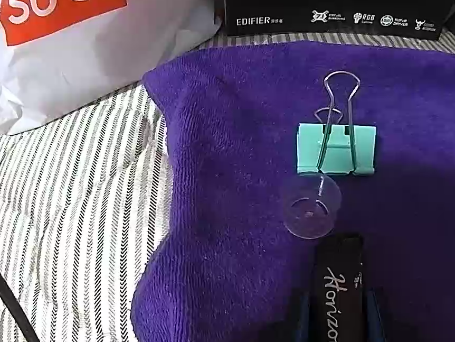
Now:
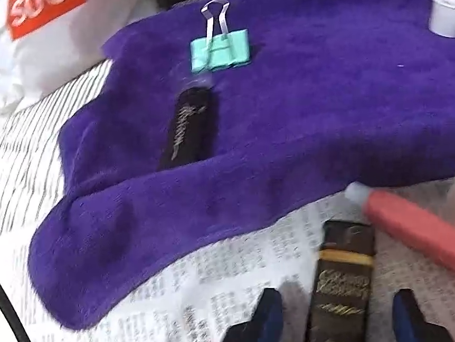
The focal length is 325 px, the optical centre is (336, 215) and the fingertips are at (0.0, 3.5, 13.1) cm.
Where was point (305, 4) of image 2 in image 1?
[424, 81]
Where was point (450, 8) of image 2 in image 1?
out of view
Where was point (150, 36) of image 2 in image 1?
[221, 88]
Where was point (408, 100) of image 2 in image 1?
out of view
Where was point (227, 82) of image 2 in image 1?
[344, 201]
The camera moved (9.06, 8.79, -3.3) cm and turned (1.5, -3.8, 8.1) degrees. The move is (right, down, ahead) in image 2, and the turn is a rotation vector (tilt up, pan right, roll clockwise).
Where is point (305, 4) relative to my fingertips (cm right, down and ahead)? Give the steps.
In image 1: (424, 81)
Lens distortion: too large to triangulate
Estimated depth ≈ 24.1 cm
Right of the camera ≈ -2.8 cm
Down from the camera ≈ -18.5 cm
From the fingertips = (right, down, depth) - fingertips = (-2.8, -18.5, 24.1) - (0.0, 3.5, 13.1) = (-2.8, -22.0, 11.0) cm
Between the fingers? no
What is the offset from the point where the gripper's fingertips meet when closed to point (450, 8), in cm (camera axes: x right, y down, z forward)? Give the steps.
In image 1: out of view, so can't triangulate
Estimated depth ≈ 21.9 cm
Right of the camera ≈ 9.5 cm
Down from the camera ≈ -17.2 cm
From the fingertips = (right, down, depth) - fingertips = (9.5, -17.2, 21.9) - (0.0, 3.5, 13.1) = (9.5, -20.7, 8.8) cm
Between the fingers? no
